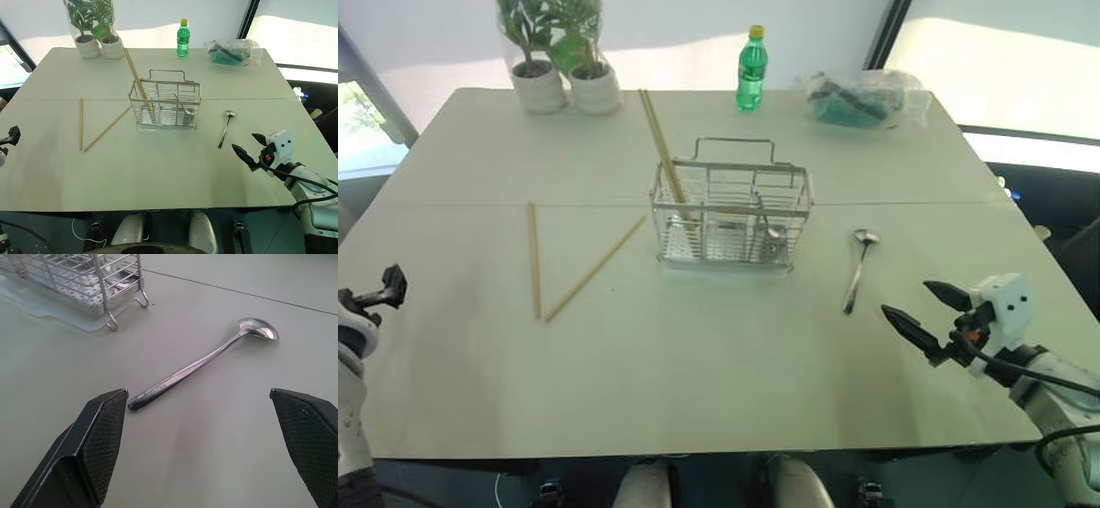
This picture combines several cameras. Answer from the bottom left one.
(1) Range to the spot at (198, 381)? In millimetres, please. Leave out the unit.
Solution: 195
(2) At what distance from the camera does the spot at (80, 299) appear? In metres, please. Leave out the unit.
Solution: 0.221
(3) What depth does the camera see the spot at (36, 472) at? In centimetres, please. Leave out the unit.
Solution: 5.4
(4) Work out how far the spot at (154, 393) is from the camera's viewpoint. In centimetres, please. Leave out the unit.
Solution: 18.0
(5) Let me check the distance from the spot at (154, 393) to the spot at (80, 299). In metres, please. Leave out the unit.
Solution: 0.134
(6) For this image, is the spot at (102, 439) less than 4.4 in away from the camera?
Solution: Yep
